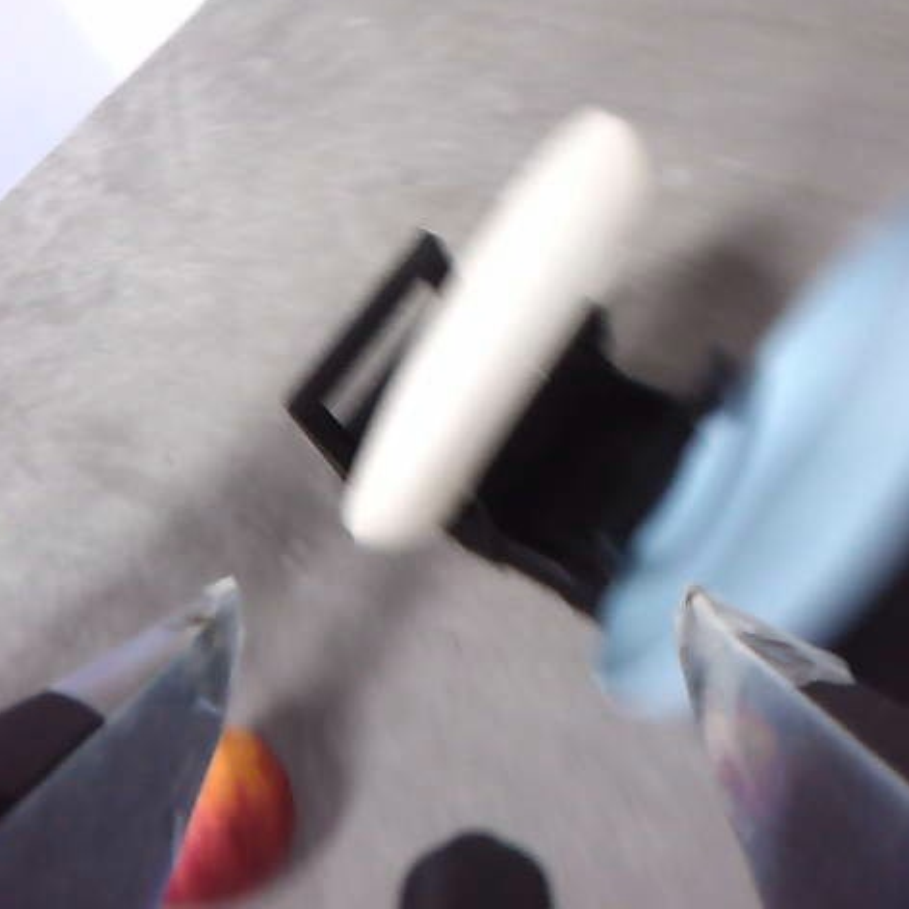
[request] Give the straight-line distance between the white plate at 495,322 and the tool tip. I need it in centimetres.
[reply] roughly 15.1 cm
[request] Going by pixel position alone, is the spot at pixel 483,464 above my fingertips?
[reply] yes
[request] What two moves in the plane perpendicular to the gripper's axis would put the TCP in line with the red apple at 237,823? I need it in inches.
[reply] 3.4 in to the left / 7.3 in down
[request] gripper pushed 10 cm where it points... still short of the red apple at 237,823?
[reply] yes
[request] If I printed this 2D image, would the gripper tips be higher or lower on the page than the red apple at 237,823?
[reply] higher
